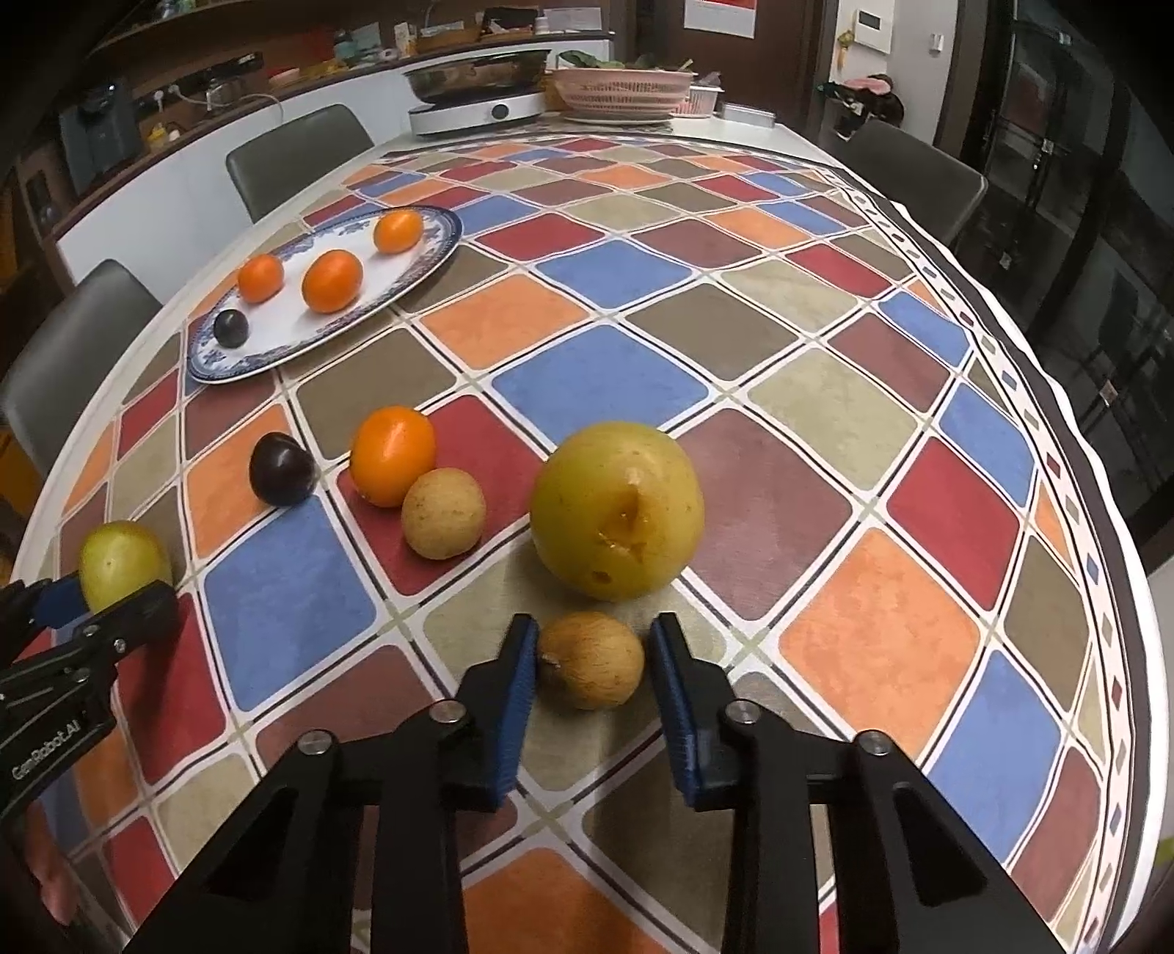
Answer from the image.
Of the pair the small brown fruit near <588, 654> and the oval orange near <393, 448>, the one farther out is the oval orange.
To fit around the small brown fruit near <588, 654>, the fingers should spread 1.0in.
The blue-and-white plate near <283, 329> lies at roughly 8.6in from the camera.
